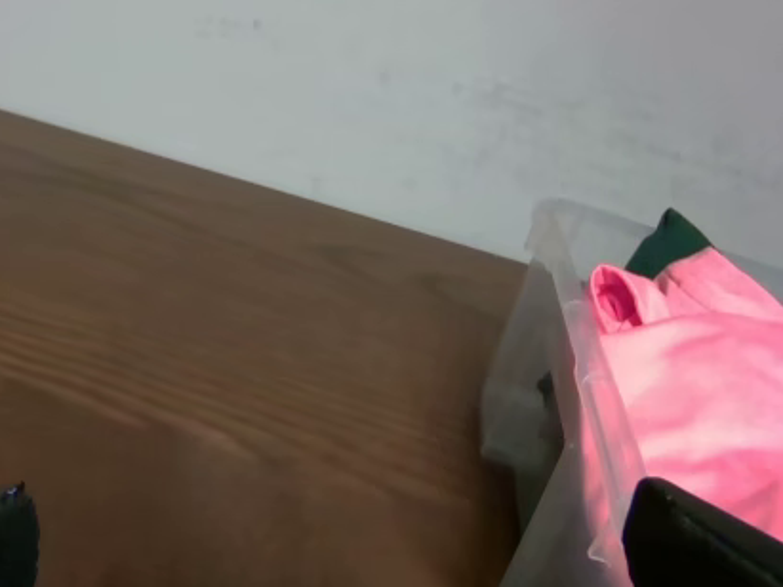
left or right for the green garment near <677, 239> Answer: right
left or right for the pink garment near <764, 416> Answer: right
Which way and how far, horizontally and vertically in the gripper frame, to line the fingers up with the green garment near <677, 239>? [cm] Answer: 19.6 centimeters to the right; 4.7 centimeters down
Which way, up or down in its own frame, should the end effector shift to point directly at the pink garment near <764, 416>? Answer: down
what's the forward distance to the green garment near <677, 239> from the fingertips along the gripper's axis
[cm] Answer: around 24.1 centimeters
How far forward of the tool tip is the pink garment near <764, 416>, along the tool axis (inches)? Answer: around 3.9 inches
